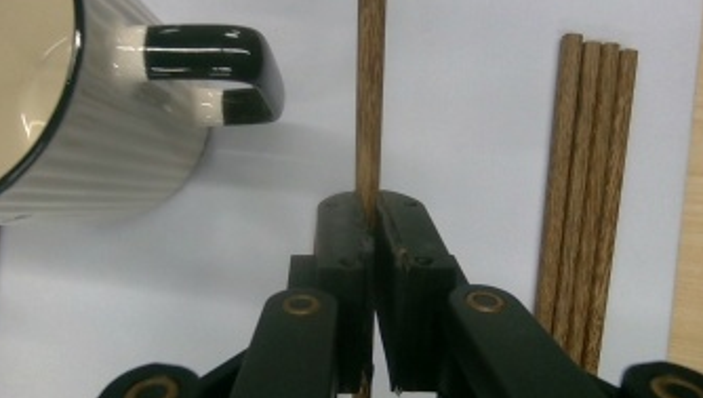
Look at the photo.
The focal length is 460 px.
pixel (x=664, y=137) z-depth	0.189 m.
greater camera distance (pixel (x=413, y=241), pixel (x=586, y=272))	Pixel (x=586, y=272).
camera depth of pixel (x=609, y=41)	0.189 m.
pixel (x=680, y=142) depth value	0.189 m.
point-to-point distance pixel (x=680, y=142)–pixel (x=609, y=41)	0.049 m.
